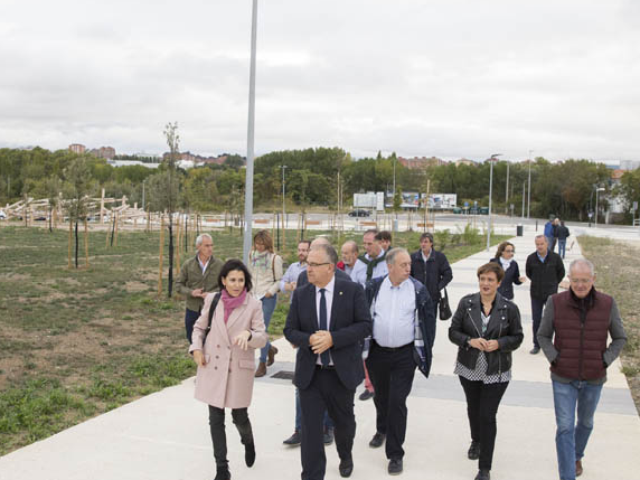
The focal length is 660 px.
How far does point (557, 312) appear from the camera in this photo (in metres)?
4.54

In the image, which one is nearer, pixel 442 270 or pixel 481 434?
pixel 481 434

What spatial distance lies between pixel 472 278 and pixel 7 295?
12.2m

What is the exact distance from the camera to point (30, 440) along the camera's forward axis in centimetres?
550

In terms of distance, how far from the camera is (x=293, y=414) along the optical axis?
6.27m

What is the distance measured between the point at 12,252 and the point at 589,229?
195 feet

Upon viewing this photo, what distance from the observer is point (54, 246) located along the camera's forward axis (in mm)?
25918

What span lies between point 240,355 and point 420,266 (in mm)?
4111

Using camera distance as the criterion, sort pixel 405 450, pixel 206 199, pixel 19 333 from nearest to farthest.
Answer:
1. pixel 405 450
2. pixel 19 333
3. pixel 206 199

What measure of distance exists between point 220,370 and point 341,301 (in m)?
0.96

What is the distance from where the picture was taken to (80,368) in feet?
26.2

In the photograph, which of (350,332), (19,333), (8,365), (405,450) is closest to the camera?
(350,332)

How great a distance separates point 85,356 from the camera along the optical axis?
28.3 ft

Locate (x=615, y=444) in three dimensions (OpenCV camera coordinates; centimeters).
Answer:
(254, 176, 569)

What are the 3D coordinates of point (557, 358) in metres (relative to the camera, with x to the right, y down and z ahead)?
(1.62, 0.81, 4.51)

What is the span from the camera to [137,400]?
6.75 m

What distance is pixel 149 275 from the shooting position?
1784 centimetres

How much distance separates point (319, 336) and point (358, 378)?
1.72 feet

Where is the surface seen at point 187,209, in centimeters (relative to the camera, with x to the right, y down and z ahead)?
(-576, -131, 2839)

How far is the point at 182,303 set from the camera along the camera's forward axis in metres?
13.4

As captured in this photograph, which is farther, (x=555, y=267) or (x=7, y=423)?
(x=555, y=267)

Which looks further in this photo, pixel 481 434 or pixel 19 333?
pixel 19 333

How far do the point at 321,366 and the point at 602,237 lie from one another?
159 feet
